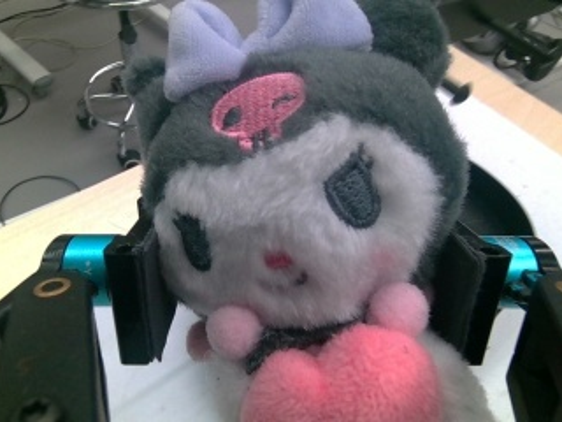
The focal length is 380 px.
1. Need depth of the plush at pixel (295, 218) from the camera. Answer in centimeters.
6.8 centimeters
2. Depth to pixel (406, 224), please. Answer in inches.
2.9 inches
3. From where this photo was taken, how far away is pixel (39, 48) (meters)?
1.336 meters
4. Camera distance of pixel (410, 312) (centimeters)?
7.3 centimeters
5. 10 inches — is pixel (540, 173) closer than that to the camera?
no
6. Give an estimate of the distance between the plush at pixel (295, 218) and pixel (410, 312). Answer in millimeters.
28 millimeters
